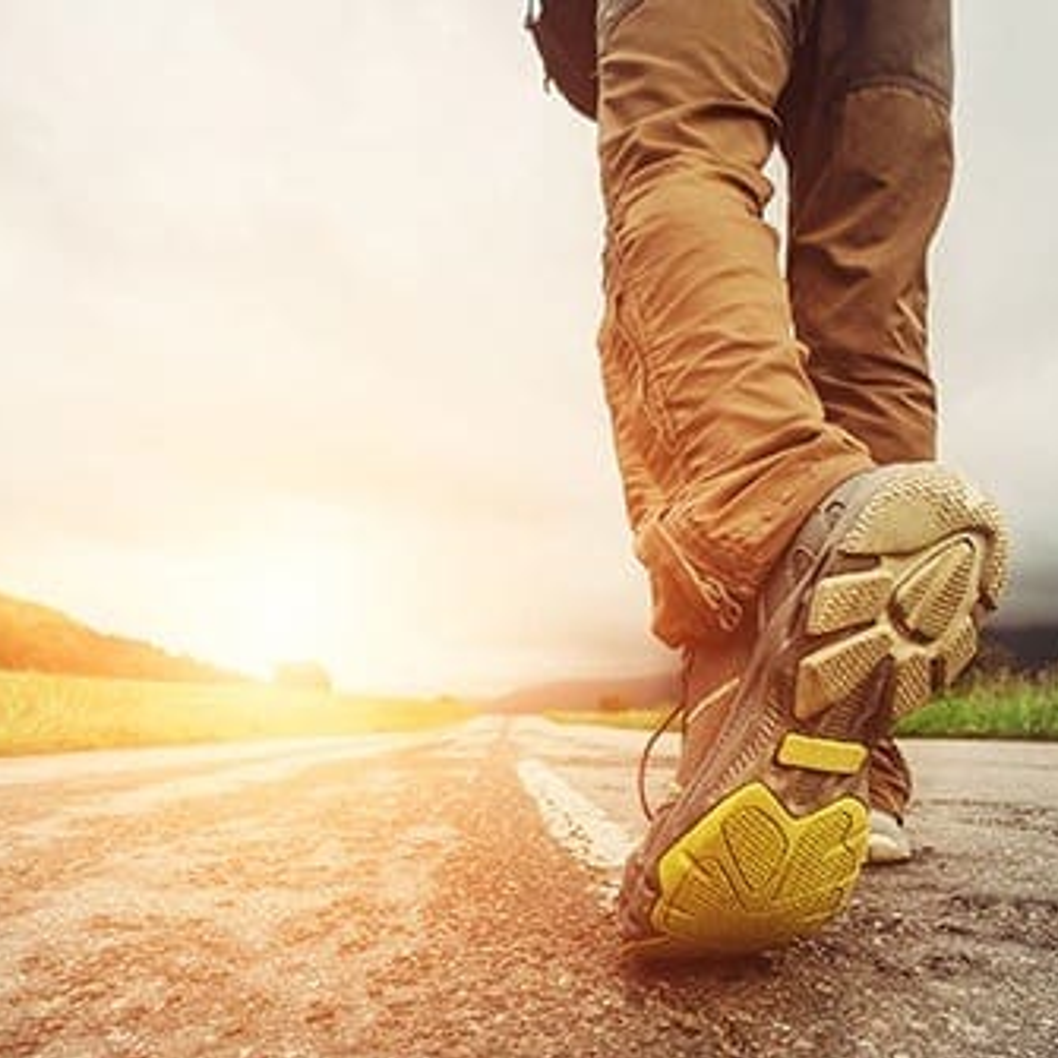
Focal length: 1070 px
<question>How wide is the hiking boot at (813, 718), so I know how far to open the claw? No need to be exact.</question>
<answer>4 in.</answer>
